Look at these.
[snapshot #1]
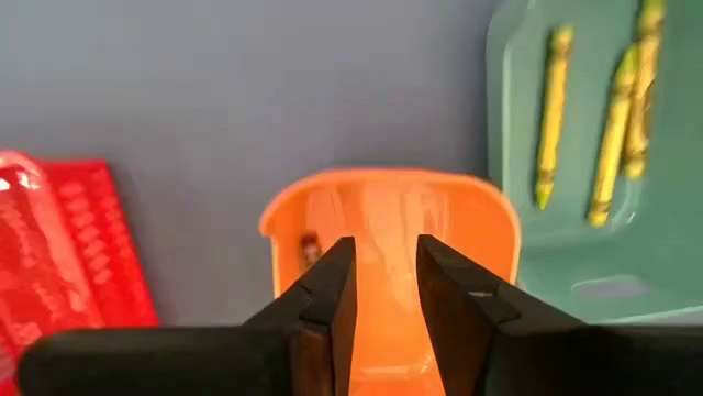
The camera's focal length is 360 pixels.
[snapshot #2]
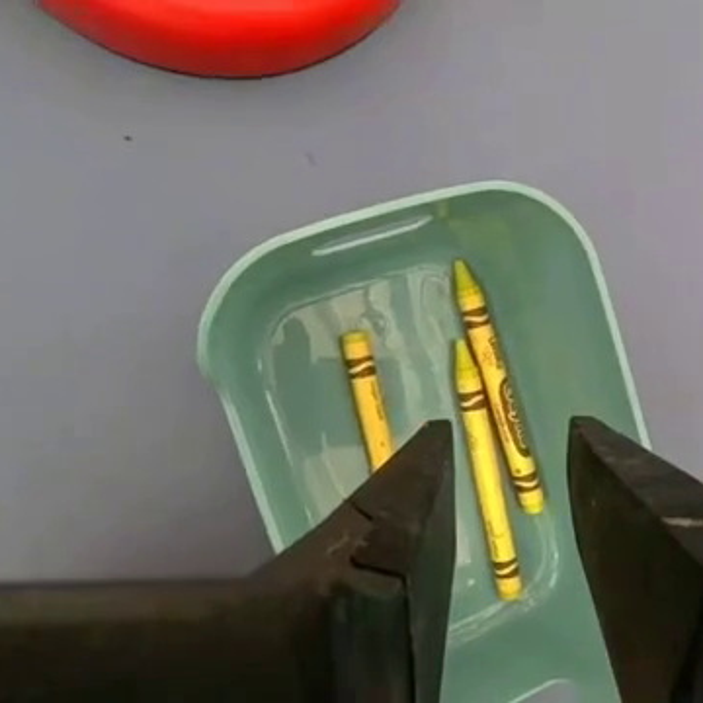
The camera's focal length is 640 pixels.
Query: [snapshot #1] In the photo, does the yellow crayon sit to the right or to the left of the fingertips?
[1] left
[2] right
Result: 2
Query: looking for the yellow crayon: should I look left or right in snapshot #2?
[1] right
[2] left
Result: 1
